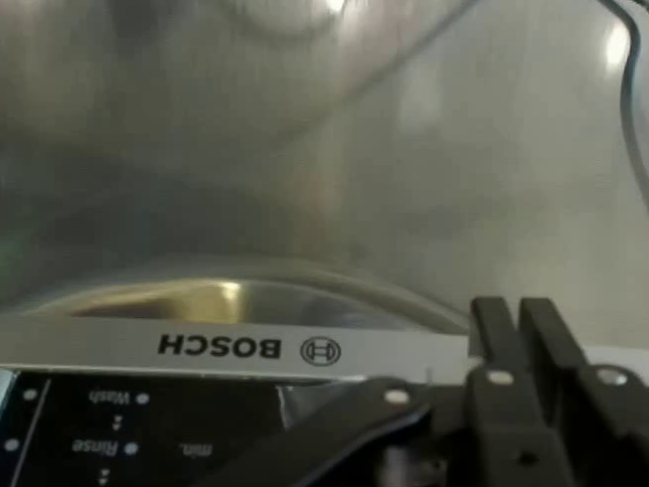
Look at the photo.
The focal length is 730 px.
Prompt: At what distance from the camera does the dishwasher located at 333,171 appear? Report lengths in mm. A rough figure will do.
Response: 342

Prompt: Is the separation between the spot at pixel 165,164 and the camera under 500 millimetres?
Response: Yes.

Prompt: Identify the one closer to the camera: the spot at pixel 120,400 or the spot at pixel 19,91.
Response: spot at pixel 120,400

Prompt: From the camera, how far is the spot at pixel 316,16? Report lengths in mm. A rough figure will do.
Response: 528

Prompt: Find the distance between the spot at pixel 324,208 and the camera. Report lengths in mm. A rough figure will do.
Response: 315

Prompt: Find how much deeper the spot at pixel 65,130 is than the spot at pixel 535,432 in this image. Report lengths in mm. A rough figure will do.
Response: 250

